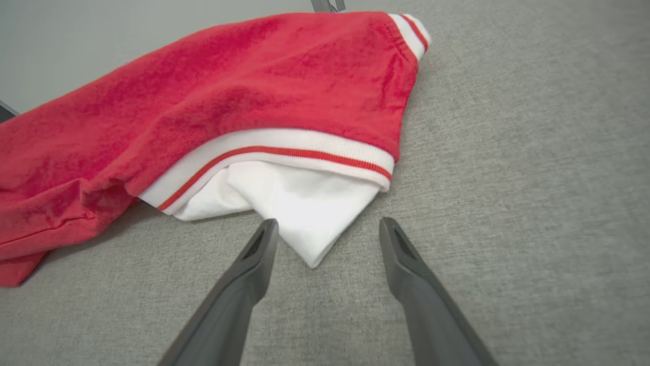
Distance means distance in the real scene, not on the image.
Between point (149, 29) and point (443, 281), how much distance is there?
0.760 meters

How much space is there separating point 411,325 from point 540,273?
0.047 m

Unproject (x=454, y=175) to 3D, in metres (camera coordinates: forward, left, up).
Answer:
(0.107, -0.056, 0.002)

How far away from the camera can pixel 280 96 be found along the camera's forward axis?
0.114 meters

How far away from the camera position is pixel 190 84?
16.4 centimetres

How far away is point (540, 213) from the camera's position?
0.289 ft

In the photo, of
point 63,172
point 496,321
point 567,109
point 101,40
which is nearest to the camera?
point 496,321

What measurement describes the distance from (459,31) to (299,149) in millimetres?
152

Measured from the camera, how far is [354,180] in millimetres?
108

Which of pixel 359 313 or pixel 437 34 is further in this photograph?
pixel 437 34

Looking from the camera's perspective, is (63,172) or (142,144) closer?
(142,144)

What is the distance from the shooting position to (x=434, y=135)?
0.124 meters

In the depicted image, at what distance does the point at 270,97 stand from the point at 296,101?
0.012 metres

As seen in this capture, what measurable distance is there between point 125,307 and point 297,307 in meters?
0.097

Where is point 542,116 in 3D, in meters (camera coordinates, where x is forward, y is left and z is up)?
(0.111, -0.099, 0.029)

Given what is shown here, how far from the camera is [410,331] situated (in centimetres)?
7.1

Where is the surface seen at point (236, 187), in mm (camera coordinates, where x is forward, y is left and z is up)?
(120, 42, -3)

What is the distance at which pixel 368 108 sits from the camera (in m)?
0.120

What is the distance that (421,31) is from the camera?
0.438 feet

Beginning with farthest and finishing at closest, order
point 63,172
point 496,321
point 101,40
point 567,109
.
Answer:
1. point 101,40
2. point 63,172
3. point 567,109
4. point 496,321

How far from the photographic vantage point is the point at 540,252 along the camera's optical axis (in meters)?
0.081
